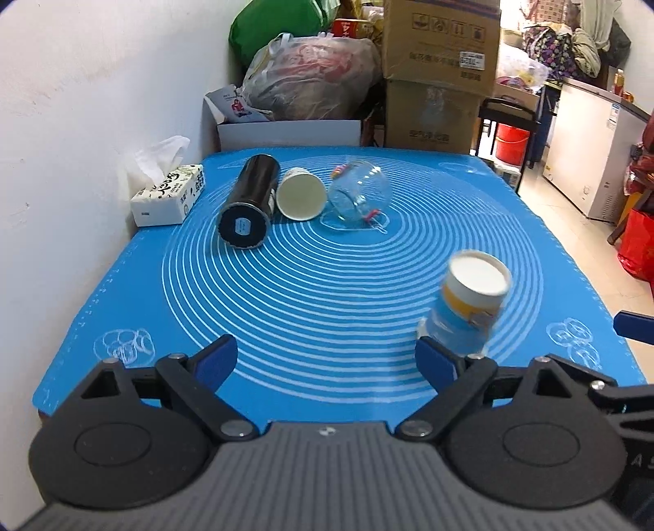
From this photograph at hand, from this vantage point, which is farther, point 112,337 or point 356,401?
point 112,337

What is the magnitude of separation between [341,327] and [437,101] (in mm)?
658

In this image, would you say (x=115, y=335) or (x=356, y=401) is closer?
(x=356, y=401)

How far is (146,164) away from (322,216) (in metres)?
0.30

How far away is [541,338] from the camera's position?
25.7 cm

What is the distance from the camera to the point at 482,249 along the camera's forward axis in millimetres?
377

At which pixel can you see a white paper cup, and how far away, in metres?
(301, 192), 0.410 metres

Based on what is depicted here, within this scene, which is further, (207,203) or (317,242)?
(207,203)

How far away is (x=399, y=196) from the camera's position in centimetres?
49.3

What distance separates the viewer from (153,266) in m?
0.35

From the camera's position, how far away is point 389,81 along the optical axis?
2.125ft

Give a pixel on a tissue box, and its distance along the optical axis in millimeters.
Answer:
[169,194], 403 millimeters

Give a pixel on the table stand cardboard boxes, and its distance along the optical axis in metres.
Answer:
(437,77), 0.553 metres

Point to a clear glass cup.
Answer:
(360, 189)

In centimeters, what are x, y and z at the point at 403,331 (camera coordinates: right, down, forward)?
(7.1, 6.2, 27.8)

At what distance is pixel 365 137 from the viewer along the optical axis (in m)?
0.71

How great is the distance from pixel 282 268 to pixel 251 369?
13.6 cm

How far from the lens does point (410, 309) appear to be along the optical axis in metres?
0.30

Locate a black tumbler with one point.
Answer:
(249, 201)

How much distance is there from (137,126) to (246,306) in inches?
14.82

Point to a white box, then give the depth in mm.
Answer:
(285,133), 687 mm

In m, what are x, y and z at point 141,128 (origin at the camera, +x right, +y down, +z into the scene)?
(-0.322, -0.237, 0.414)

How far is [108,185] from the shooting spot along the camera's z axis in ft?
1.16
